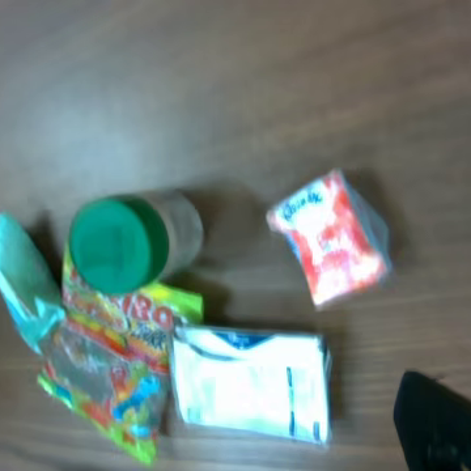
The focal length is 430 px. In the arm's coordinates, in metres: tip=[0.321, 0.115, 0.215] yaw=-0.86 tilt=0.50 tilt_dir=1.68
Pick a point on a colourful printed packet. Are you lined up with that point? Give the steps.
Colourful printed packet: at (335, 230)
Where the gripper would land: (318, 247)
Offset right in the image: about 0.009 m
Offset up in the image: about 0.011 m
Image right, in the arm's axes = (cos(yaw), sin(yaw)) = (cos(-0.86), sin(-0.86)) = (0.652, -0.758)
Image up, in the arm's axes = (-sin(yaw), cos(yaw)) = (0.758, 0.652)
Move = offset right * image right + offset up * image up = 0.009 * (0.652, -0.758) + 0.011 * (0.758, 0.652) = (0.014, 0.000) m
Goal = tip + move = (0.321, 0.115) + (0.014, 0.000) = (0.335, 0.115) m
Distance to move = sqrt(0.014^2 + 0.000^2) = 0.014 m
Lined up (within 0.02 m)? 0.014 < 0.02, so yes
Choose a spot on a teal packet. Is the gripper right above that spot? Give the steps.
Teal packet: at (9, 257)
Where the gripper would land: (318, 247)
Offset right in the image: about -0.269 m
Offset up in the image: about -0.032 m
Image right, in the arm's axes = (cos(yaw), sin(yaw)) = (cos(-0.86), sin(-0.86)) = (0.652, -0.758)
Image up, in the arm's axes = (-sin(yaw), cos(yaw)) = (0.758, 0.652)
Move = offset right * image right + offset up * image up = -0.269 * (0.652, -0.758) + (-0.032) * (0.758, 0.652) = (-0.200, 0.183) m
Goal = tip + move = (0.321, 0.115) + (-0.200, 0.183) = (0.121, 0.298) m
Distance to move = sqrt((-0.200)^2 + 0.183^2) = 0.271 m
Lined up (within 0.02 m)? 0.271 >= 0.02, so no
